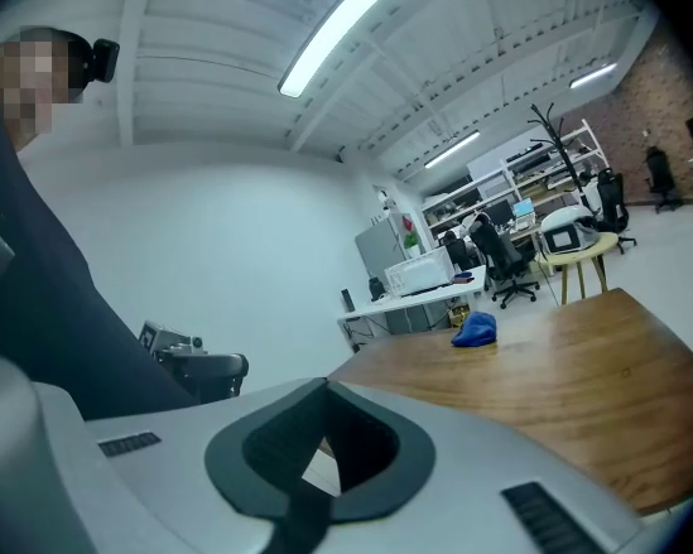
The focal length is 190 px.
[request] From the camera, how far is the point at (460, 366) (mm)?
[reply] Approximately 454 mm
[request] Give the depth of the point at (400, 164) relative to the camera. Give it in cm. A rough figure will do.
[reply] Approximately 385 cm
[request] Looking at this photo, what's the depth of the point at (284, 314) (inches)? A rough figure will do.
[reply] Approximately 57 in
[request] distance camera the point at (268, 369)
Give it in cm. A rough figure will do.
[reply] Approximately 124 cm
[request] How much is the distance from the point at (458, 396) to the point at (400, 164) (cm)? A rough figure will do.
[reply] Approximately 454 cm
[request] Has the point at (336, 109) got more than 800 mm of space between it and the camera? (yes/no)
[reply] Yes
